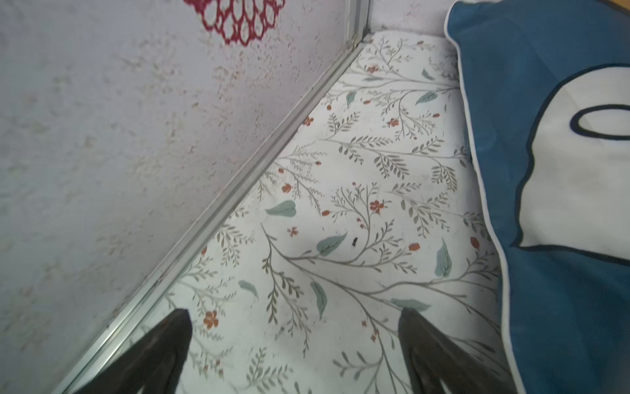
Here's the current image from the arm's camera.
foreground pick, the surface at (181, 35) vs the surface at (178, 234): The surface at (181, 35).
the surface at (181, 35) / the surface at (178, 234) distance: 195 millimetres.
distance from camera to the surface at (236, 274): 208 millimetres.
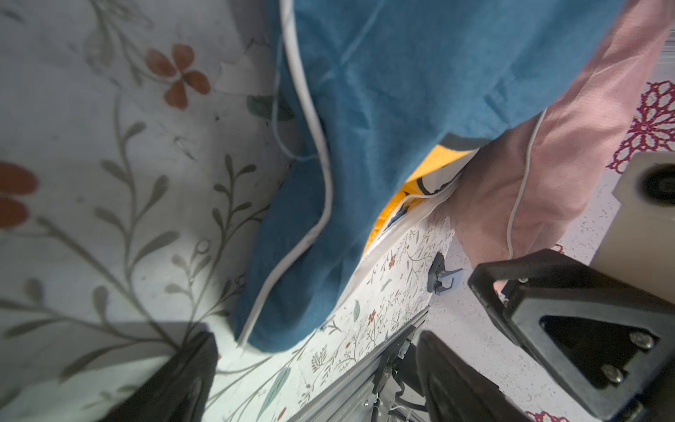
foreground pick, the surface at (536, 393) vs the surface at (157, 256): The surface at (157, 256).
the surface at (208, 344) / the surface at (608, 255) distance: 247 millimetres.
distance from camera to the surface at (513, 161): 244 millimetres.
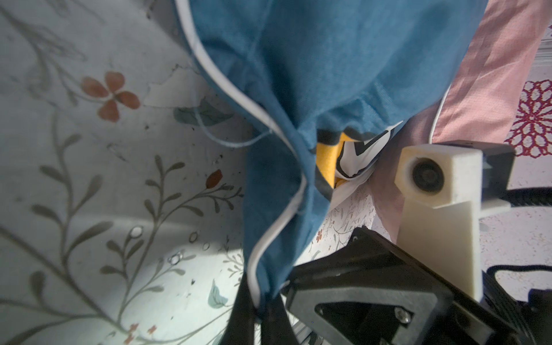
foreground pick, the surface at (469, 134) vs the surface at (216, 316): The surface at (216, 316).
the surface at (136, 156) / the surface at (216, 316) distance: 106 millimetres.
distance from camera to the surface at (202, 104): 84 millimetres.
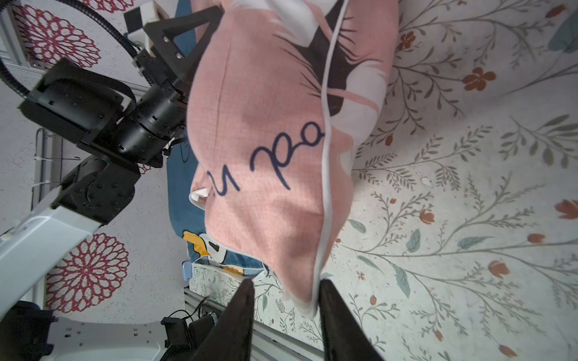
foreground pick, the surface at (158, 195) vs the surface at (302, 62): The surface at (302, 62).
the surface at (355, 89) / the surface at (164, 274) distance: 857 millimetres.
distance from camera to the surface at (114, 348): 326 millimetres.
